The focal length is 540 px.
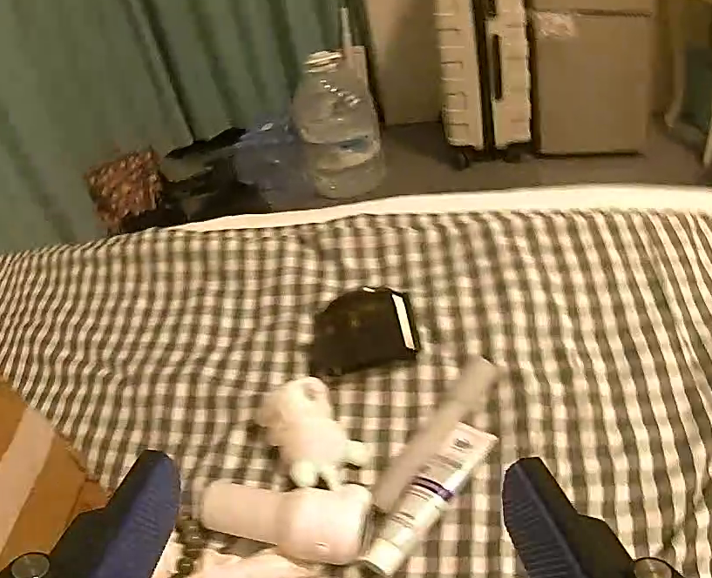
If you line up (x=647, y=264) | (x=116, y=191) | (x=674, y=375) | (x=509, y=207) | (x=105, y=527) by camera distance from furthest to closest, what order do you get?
(x=116, y=191)
(x=509, y=207)
(x=647, y=264)
(x=674, y=375)
(x=105, y=527)

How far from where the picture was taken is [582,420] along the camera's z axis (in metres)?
0.320

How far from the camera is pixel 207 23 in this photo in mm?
1857

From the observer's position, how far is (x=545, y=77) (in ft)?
4.831

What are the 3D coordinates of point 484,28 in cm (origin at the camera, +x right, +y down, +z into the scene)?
(37.1, -75.7, 139.7)

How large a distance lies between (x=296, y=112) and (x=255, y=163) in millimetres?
214

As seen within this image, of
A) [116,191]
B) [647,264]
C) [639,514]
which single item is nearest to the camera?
[639,514]

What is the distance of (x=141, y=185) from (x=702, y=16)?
78.33 inches

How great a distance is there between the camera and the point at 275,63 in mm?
1972

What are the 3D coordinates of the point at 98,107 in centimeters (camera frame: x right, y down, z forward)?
(-91.7, -66.4, 169.6)

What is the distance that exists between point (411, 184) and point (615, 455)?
1.444m

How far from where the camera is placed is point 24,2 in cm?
126.2

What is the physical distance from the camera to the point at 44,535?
264mm

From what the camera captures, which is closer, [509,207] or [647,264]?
[647,264]

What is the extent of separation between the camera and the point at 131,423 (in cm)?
38.8

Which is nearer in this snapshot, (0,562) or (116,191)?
(0,562)

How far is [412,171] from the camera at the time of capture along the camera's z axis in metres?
1.729

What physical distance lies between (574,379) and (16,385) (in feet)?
1.593

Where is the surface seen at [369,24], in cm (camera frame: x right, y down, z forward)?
(5.4, -96.2, 178.9)

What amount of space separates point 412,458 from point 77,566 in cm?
27.6

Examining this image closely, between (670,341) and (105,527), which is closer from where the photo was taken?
(105,527)

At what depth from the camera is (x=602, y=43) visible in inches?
54.21

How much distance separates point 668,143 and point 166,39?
6.319ft
